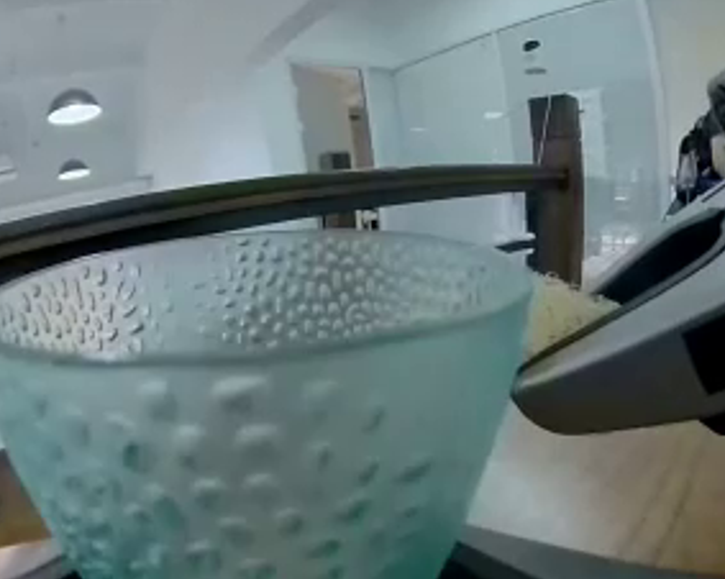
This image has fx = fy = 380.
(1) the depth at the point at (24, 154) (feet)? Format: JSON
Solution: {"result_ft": 12.3}
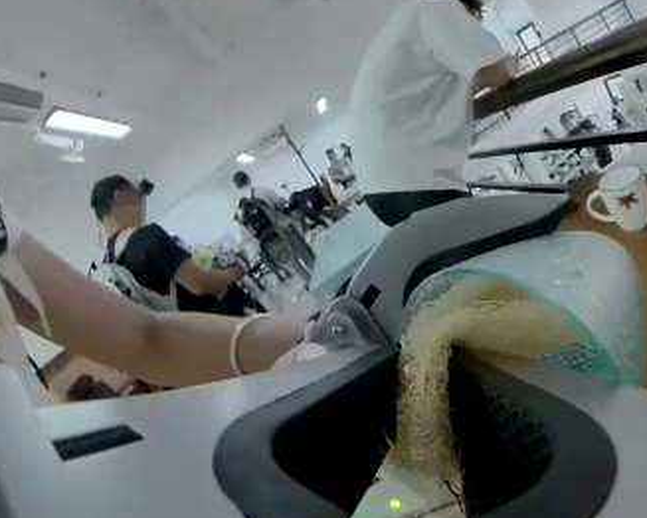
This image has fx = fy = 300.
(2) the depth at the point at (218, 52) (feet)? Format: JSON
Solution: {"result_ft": 11.1}
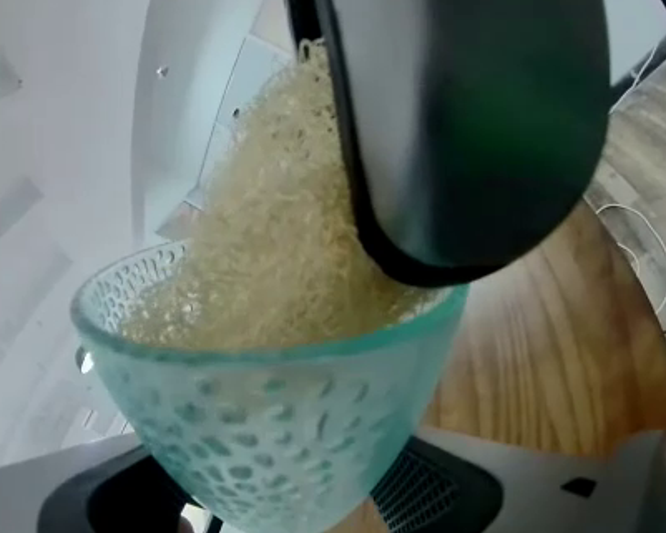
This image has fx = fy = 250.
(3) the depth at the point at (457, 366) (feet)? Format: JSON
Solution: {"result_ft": 0.9}
